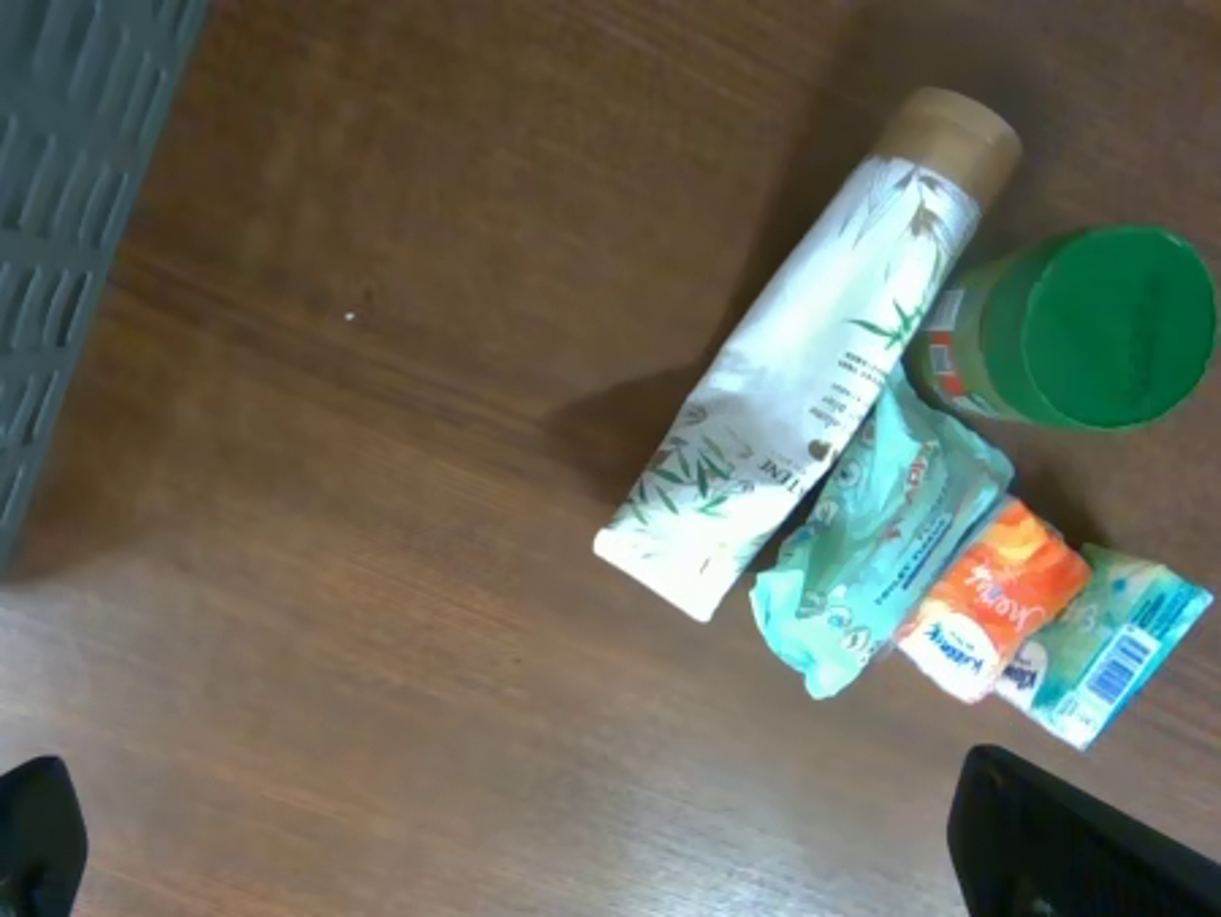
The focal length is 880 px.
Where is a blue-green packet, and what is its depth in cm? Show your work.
Location: (1078, 674)
Opposite edges: (1049, 728), (1153, 566)
Apparent size = √((1153 - 1049)² + (728 - 566)²) = 193 px
Real size ≈ 7.3 cm
Distance = focal length · real size / apparent size = 880 · 7.3 / 193 = 33.3 cm
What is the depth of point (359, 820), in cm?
38.7
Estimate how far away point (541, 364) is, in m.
0.359
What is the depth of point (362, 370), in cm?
35.7
